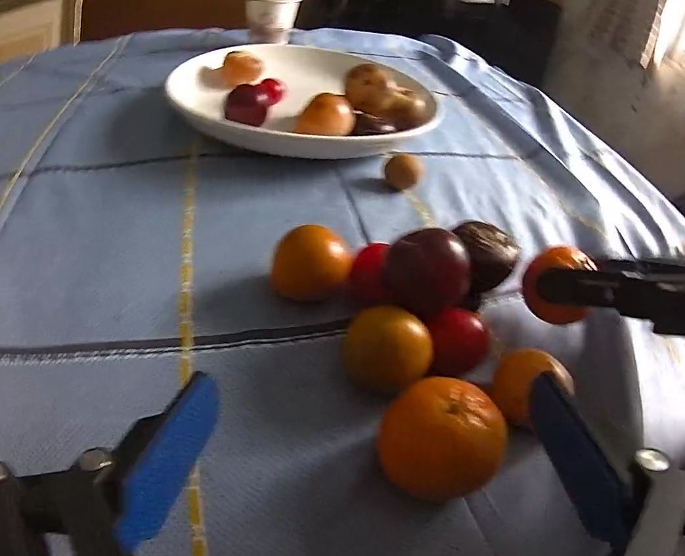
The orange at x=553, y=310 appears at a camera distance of 7 in.
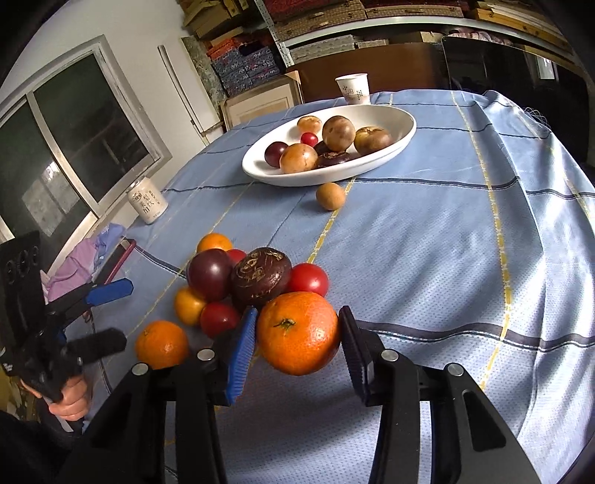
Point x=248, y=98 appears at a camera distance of 50 in.
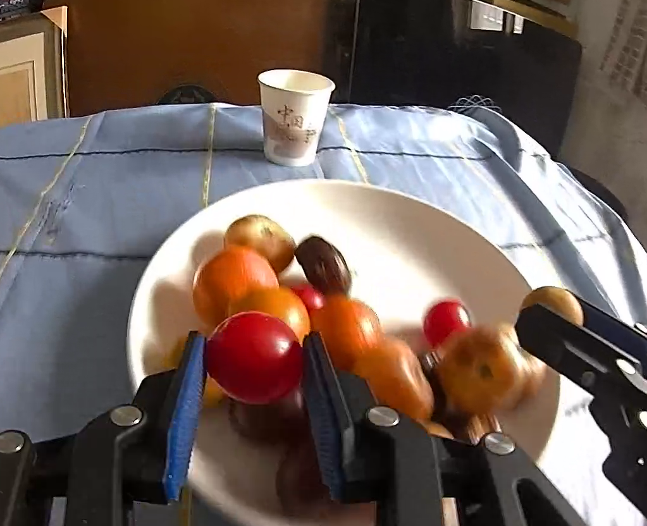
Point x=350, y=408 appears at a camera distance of 3 in.
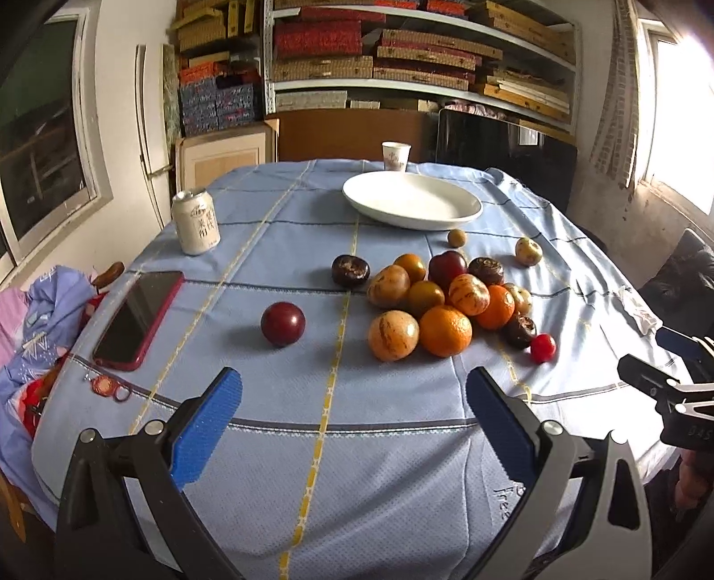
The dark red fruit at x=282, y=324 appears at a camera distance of 9 in.
